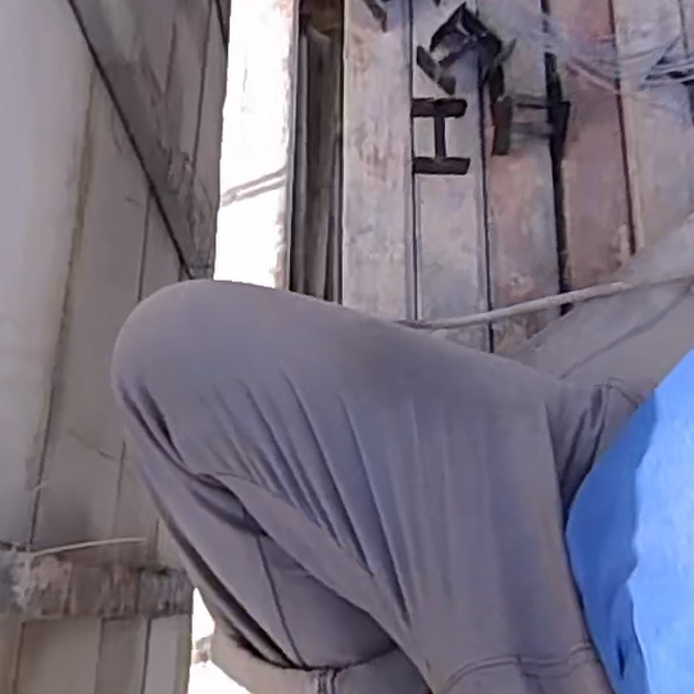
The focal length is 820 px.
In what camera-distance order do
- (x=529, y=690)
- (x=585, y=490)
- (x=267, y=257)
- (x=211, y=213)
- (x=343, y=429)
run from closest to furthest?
(x=529, y=690) < (x=585, y=490) < (x=343, y=429) < (x=267, y=257) < (x=211, y=213)

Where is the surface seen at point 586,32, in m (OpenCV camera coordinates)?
(0.284, -0.372, 0.995)

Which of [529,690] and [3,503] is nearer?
[529,690]

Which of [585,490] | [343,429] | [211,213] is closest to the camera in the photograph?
[585,490]

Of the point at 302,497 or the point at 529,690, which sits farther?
the point at 302,497

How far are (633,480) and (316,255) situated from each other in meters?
0.91

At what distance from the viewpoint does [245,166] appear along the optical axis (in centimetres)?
93.6

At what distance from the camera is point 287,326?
57.6cm

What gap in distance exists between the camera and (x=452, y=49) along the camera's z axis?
97.1 centimetres

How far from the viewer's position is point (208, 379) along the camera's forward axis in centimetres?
54.7

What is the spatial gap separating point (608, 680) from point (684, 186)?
2.171 feet

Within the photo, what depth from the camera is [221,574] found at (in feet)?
1.94

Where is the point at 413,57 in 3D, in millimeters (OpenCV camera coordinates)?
(77, -336, 973)

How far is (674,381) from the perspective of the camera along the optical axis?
1.407 ft

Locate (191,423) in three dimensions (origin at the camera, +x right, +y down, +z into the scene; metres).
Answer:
(-0.105, 0.052, 0.552)

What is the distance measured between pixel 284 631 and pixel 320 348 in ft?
0.68

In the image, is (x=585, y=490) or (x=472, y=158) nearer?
(x=585, y=490)

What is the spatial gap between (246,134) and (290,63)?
0.10 metres

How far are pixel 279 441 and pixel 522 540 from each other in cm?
16.6

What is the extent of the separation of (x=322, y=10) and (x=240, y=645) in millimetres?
845

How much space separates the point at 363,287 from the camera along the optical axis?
0.90m

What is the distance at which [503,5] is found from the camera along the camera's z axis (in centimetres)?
100.0

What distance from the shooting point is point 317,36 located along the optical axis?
1.16 m
